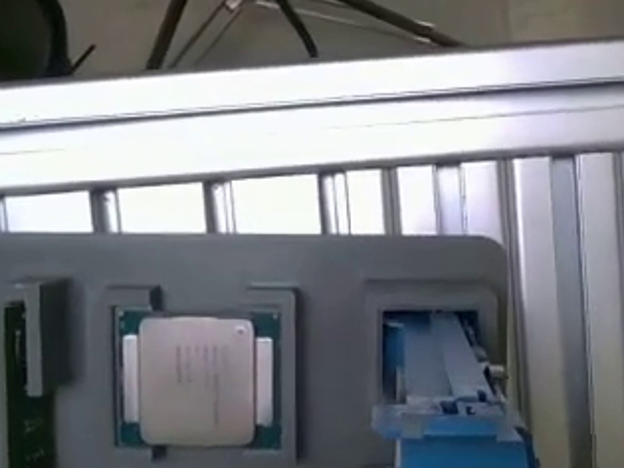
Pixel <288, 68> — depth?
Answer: approximately 27.3 cm
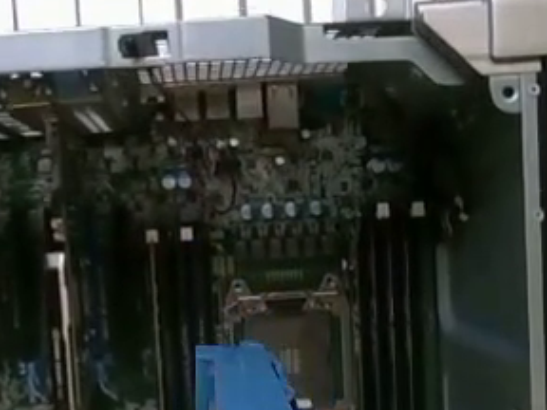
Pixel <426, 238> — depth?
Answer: approximately 46.7 cm
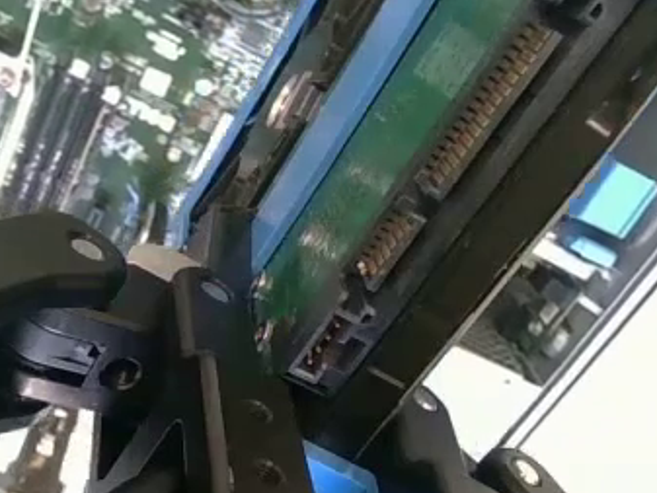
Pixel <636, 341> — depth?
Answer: approximately 57.1 cm
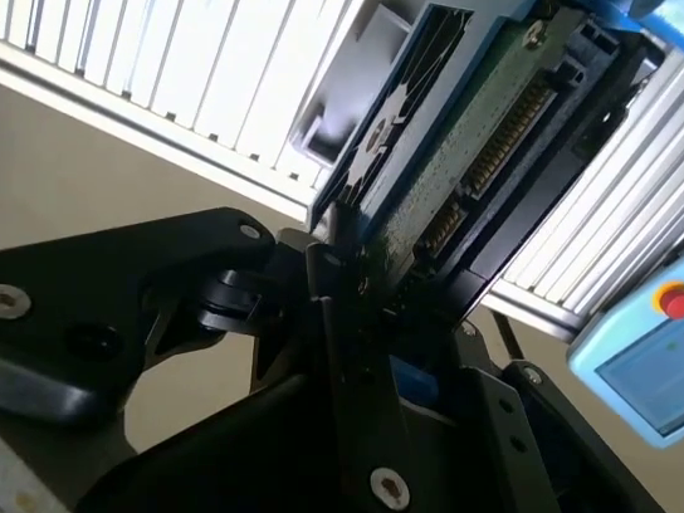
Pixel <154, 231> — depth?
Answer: approximately 9.7 cm
